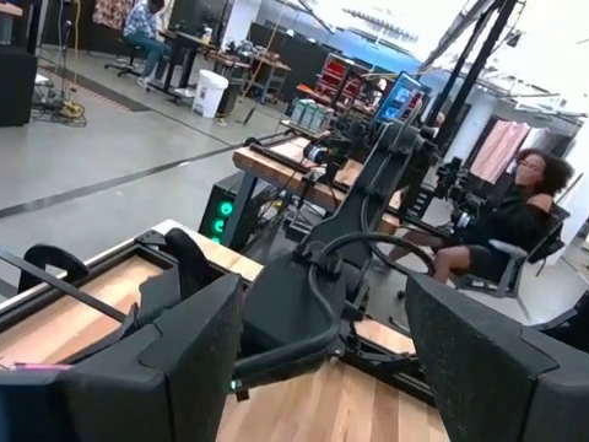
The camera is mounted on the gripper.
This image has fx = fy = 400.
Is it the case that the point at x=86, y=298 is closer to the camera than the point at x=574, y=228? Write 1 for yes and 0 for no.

1

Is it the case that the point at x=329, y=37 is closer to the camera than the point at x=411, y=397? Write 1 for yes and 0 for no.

0

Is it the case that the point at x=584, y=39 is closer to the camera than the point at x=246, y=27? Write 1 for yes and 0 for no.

1

